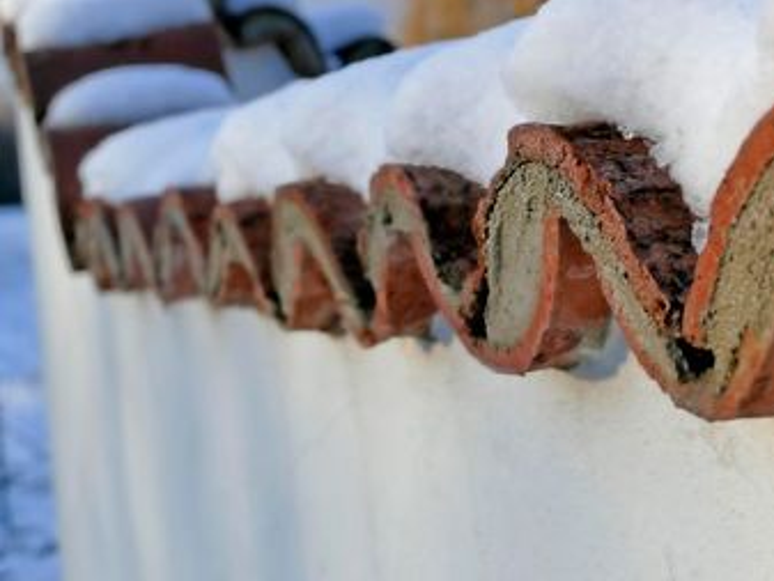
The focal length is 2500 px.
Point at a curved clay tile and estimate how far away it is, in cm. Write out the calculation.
Position in the image: (416, 246)
Edge pixels: (398, 334), (435, 168)
Span in pixels = sqrt((435 - 398)^2 + (334 - 168)^2) = 170 px
Real span: about 15.0 cm
Depth = focal length * real span / span in pixels = 2500 * 15.0 / 170 = 220.6 cm
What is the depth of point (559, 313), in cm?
196.6
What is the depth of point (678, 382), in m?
1.769
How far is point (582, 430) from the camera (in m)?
2.109
